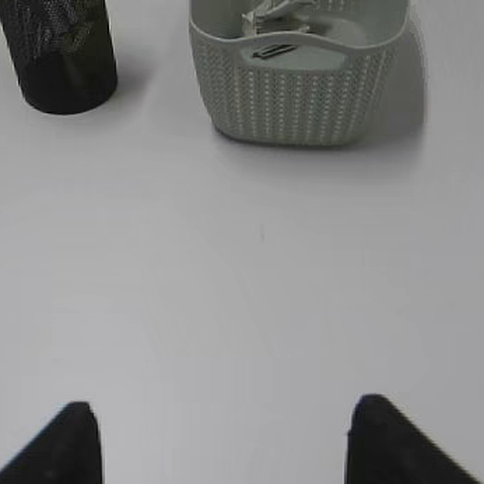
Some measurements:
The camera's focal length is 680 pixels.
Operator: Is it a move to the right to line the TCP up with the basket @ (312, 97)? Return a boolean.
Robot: True
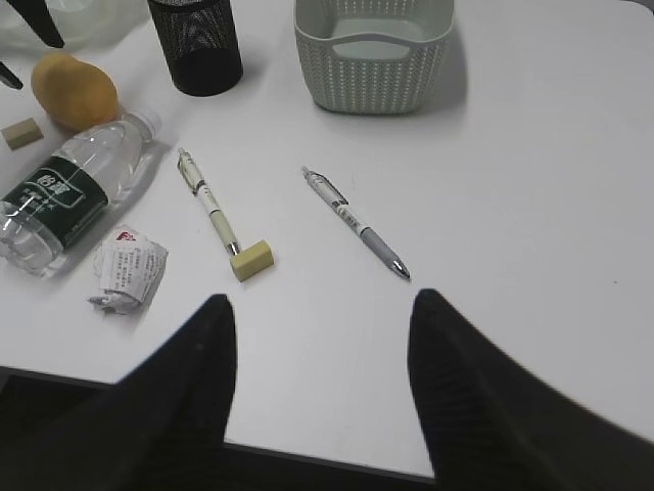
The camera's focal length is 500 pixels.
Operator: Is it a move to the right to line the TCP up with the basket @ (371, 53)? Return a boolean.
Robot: True
